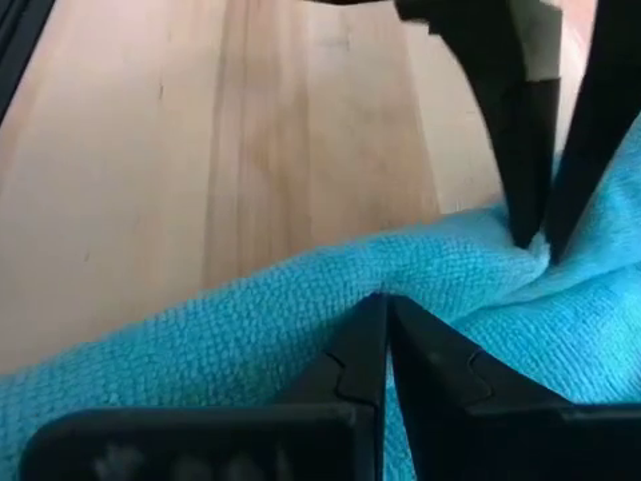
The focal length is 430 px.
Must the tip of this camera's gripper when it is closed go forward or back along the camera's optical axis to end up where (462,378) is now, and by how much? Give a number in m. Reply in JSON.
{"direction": "back", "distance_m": 0.044}

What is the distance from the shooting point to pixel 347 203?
0.143 metres

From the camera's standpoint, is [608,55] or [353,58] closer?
[608,55]

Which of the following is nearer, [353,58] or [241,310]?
[241,310]

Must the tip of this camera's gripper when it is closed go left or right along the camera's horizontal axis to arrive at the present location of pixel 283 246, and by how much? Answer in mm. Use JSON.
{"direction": "left", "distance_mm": 31}

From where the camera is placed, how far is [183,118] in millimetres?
154

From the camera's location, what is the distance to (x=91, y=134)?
147mm

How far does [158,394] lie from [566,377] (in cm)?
10.2

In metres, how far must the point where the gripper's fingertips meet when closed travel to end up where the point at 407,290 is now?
0.006

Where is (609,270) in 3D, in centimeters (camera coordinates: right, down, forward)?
(9.0, 0.9, 12.7)

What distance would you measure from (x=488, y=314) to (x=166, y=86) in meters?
0.135

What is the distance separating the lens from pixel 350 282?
0.107 meters

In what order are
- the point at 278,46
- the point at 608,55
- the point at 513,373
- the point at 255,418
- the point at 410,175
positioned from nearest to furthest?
the point at 255,418
the point at 513,373
the point at 608,55
the point at 410,175
the point at 278,46

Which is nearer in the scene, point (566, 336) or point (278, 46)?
point (566, 336)

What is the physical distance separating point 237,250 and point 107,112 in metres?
0.069

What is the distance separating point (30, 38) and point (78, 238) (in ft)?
0.291

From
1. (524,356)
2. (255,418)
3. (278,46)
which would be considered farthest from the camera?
(278,46)

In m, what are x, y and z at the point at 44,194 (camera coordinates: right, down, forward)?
(-0.081, -0.014, 0.135)

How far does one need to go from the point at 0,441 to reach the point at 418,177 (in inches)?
5.17

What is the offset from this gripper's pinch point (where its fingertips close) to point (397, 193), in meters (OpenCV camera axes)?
(0.007, -0.034, 0.040)

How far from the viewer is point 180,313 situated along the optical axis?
0.105 m

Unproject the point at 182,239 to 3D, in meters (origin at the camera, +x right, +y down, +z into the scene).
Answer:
(-0.040, 0.000, 0.132)

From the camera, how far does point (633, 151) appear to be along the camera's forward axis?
0.121 meters

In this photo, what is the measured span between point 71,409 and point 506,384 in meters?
0.086

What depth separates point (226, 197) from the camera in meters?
0.140

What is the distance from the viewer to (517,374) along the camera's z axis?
6.4 cm

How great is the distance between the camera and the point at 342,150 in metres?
0.155
